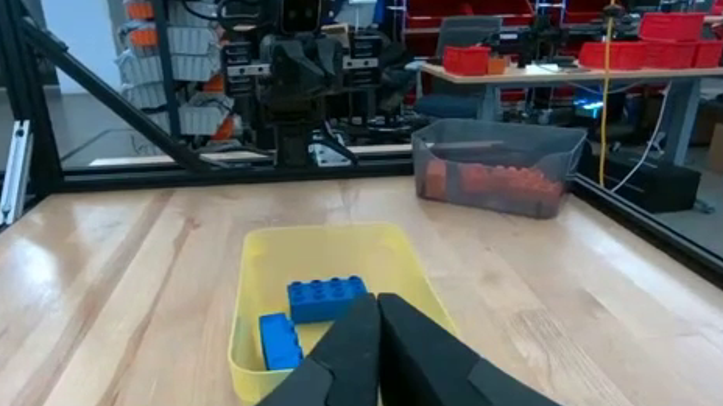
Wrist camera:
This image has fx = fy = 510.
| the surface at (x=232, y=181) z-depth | 72 centimeters |
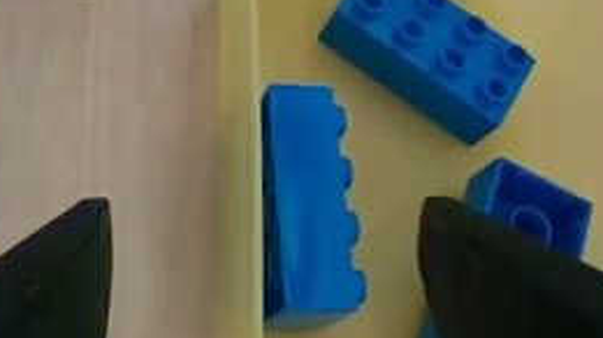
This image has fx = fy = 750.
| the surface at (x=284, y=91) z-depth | 21 centimeters |
